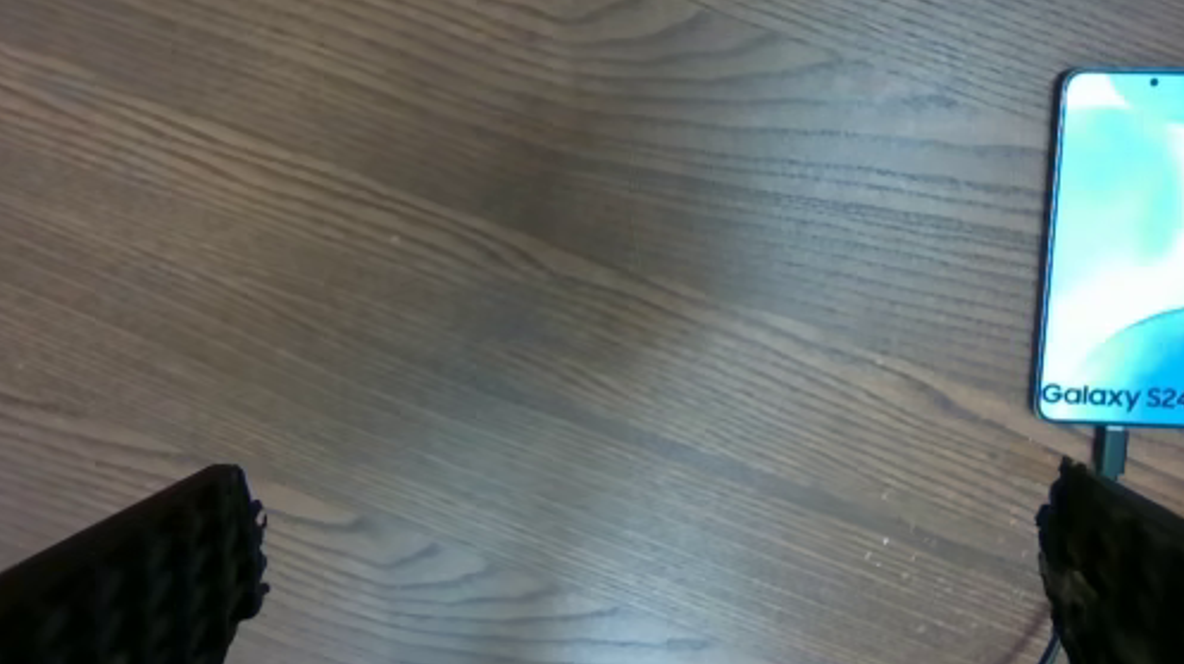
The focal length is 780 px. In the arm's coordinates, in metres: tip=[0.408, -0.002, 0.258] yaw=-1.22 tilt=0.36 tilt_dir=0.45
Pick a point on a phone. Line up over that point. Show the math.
Phone: pixel (1149, 122)
Spot straight below the gripper: (649, 258)
Error right in the picture ≈ 0.214 m
Error up in the picture ≈ 0.063 m
Picture right, in the arm's axes = (cos(yaw), sin(yaw)) = (cos(-1.22), sin(-1.22)) = (0.344, -0.939)
Picture up, in the arm's axes = (-sin(yaw), cos(yaw)) = (0.939, 0.344)
Move = error right × picture right + error up × picture up = 0.214 × (0.344, -0.939) + 0.063 × (0.939, 0.344) = (0.133, -0.179) m
Target = tip + move = (0.408, -0.002) + (0.133, -0.179) = (0.541, -0.181) m
Length of the move = √(0.133² + (-0.179)²) = 0.223 m
Lined up before the move (within 0.02 m)? 0.223 ≥ 0.02, so no
